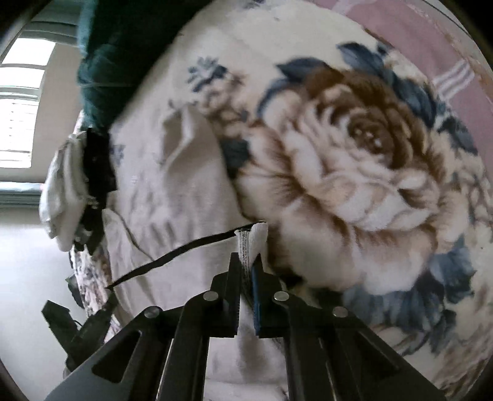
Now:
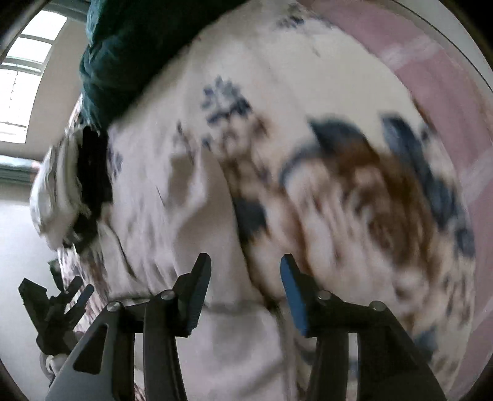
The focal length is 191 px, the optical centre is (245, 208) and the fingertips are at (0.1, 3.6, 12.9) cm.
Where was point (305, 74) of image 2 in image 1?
[269, 35]
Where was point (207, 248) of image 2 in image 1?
[196, 182]
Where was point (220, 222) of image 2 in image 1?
[207, 159]
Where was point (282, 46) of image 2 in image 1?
[248, 21]
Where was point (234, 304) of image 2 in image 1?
[224, 232]
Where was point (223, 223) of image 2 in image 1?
[210, 159]
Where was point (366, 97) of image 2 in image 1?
[323, 37]
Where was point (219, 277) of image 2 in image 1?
[207, 206]
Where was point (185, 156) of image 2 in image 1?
[174, 116]
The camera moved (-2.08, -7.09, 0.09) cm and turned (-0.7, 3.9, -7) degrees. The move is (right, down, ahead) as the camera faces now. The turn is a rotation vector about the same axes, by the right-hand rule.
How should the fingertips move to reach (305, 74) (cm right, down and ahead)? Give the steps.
Same point in image 1: (269, 35)
Lens distortion: too large to triangulate
Estimated depth ≈ 16.8 cm
Right of the camera ≈ 6.7 cm
Down from the camera ≈ -15.0 cm
Offset = (right, down, depth) − fingertips = (6.7, -15.0, 16.8) − (0.1, 3.6, 12.9) = (6.6, -18.6, 3.9) cm
Is that point where the fingertips would close? no
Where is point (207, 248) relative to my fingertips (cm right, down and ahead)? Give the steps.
Same point in image 1: (196, 182)
Lens distortion: small
Without the rotation = (196, 182) rotated by (0.7, -3.9, 7) degrees = (186, 172)
Disparity in y = 172 − 248 = -76 px
Pixels from centre = 172 − 208 = -36 px
Depth = (focal length × move down − pixels from centre × move ahead) ÷ disparity = (191 × (-7.09) − (-36) × 0.09) ÷ (-76) = (-1354.19 − (-3.24)) ÷ (-76) = -1350.95 ÷ (-76) = 17.8 cm
Right of the camera ≈ -3.7 cm
Down from the camera ≈ 3.8 cm
Offset = (right, down, depth) − fingertips = (-3.7, 3.8, 17.8) − (0.1, 3.6, 12.9) = (-3.8, 0.2, 4.9) cm
Is that point where the fingertips would close? no
